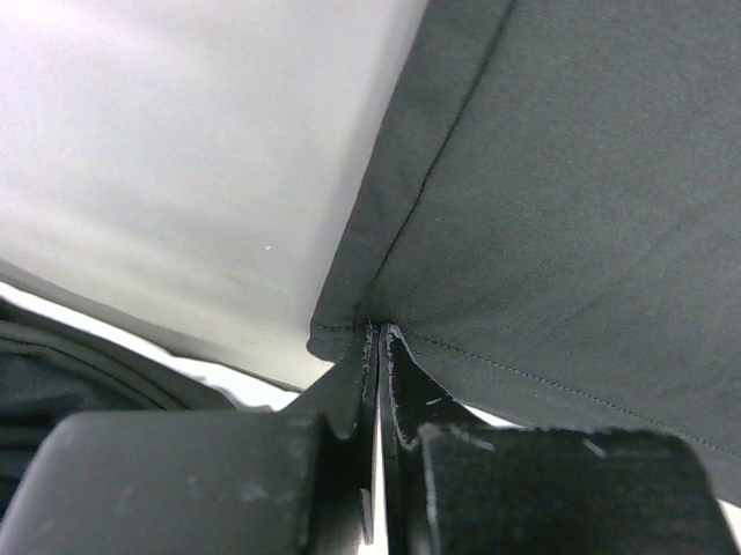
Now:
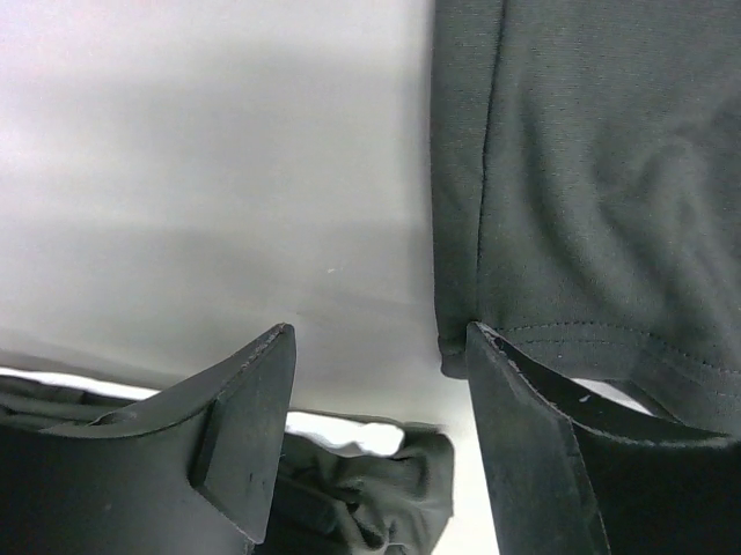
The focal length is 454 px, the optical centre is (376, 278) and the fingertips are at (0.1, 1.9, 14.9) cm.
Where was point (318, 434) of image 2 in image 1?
[233, 391]
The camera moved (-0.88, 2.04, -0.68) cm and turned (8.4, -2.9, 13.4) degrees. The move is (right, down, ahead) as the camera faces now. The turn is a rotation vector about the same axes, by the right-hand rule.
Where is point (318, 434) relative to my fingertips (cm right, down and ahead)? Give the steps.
In image 1: (233, 391)
Lens distortion: small
With the camera's turn undone = (233, 391) rotated by (-8.4, 2.9, -13.4) degrees = (290, 492)
Shift in y = 492 − 434 = 58 px
Pixels from centre = 492 − 278 = 214 px
Depth = (focal length × move down − pixels from centre × move ahead) ÷ shift = (454 × 2.04 − 214 × (-0.68)) ÷ 58 = (926.16 − (-145.52)) ÷ 58 = 1071.68 ÷ 58 = 18.5 cm
Right of the camera = (x − centre x) × depth ÷ focal length = (318 − 376) × 18.5 ÷ 454 = -2.4 cm
Down from the camera = (y − centre y) × depth ÷ focal length = (434 − 278) × 18.5 ÷ 454 = 6.4 cm
Offset = (right, down, depth) − fingertips = (-2.4, 6.4, 18.5) − (0.1, 1.9, 14.9) = (-2.5, 4.5, 3.6) cm
Between the fingers? no
